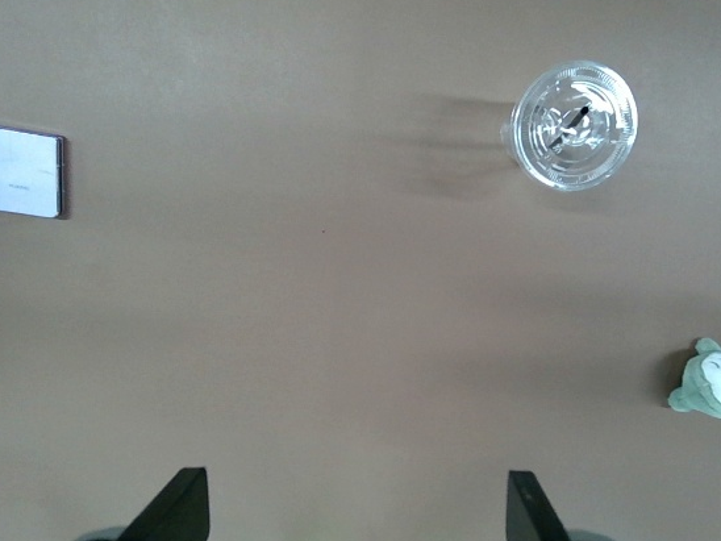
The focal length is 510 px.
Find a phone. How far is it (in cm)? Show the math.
Position in the image: (23, 171)
Edges: (23, 129), (23, 213)
Apparent span = 213 - 129 = 84 px
True span ≈ 8.6 cm
Depth = focal length · true span / apparent span = 510 · 8.6 / 84 = 52.2 cm
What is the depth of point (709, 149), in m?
0.545
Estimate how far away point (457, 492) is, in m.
0.661
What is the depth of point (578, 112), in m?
0.366
